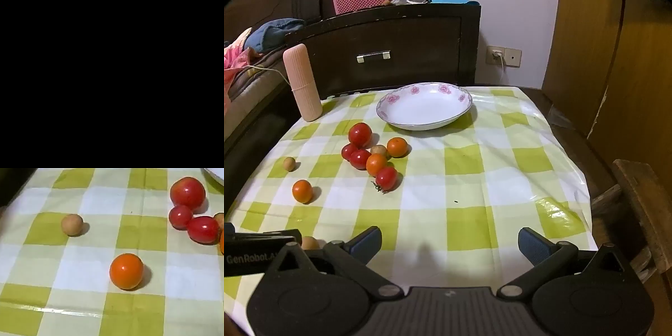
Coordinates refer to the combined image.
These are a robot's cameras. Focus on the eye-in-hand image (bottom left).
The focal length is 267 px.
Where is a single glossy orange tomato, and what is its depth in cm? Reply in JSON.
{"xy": [126, 271], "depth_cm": 23.6}
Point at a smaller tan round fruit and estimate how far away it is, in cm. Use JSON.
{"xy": [72, 224], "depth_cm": 28.7}
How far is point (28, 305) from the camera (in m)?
0.247
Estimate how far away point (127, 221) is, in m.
0.311
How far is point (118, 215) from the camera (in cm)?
31.8
